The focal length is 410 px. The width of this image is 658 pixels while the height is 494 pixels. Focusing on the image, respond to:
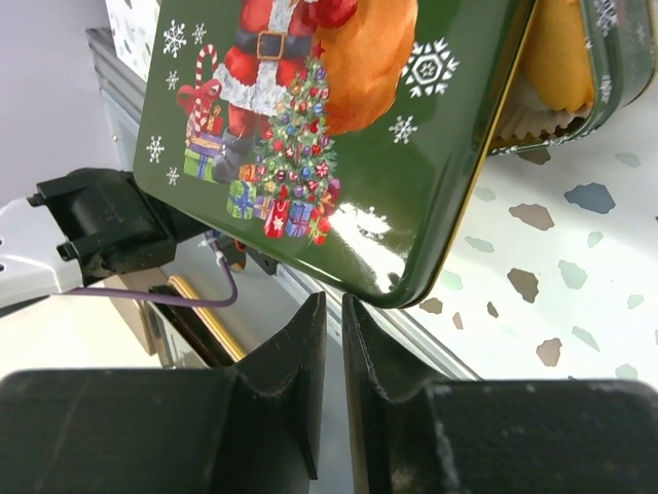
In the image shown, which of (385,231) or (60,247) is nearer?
(385,231)

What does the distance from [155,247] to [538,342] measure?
289mm

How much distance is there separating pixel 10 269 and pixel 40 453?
30.8cm

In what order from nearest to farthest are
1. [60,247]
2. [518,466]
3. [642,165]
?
[518,466]
[642,165]
[60,247]

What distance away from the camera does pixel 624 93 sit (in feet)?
0.379

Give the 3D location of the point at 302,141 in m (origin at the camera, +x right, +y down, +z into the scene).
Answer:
(-0.013, -0.041, 0.149)

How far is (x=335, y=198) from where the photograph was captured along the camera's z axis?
14.3 cm

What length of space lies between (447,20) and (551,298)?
0.141 metres

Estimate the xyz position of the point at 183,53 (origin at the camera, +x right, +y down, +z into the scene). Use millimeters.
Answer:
(-70, -91, 183)

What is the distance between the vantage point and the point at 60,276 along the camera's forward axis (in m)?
0.287

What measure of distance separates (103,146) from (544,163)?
62.0 centimetres

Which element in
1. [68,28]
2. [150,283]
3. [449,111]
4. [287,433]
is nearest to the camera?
[287,433]

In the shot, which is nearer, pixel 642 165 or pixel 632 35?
pixel 632 35

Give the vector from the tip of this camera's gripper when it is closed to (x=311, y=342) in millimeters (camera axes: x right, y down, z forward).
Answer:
(-5, 3, -52)

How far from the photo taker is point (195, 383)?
0.110ft

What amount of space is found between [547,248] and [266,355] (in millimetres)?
154

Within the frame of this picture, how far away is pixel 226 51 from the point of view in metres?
0.168

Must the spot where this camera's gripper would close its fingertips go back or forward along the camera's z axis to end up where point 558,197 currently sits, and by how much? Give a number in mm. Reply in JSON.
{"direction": "forward", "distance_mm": 25}

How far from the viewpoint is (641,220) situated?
15.5 centimetres

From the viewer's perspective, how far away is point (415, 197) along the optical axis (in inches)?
4.98

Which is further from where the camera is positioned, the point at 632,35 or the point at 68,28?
the point at 68,28

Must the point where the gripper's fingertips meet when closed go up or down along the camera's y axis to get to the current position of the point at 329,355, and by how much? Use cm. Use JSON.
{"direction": "down", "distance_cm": 7.9}

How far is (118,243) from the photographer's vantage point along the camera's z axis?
305 mm

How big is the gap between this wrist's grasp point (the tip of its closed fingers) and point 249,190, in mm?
57

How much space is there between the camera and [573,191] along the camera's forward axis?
0.169m

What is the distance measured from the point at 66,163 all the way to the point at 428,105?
0.617 metres

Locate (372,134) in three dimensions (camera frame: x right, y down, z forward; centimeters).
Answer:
(1.2, -3.9, 13.4)
